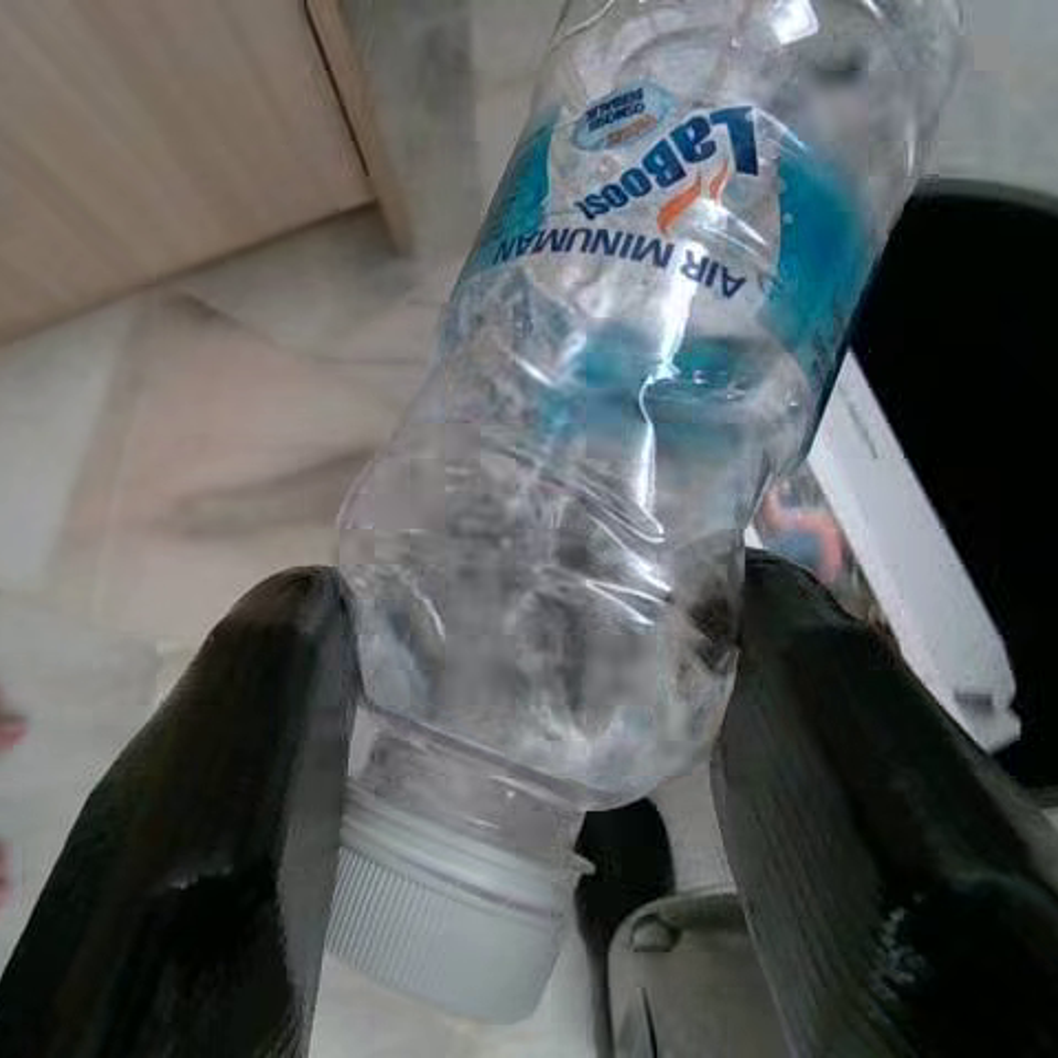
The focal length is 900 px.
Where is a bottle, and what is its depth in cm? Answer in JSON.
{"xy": [713, 175], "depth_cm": 9.6}
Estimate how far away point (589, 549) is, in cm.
9.0
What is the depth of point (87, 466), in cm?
77.4
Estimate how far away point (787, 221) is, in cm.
9.7
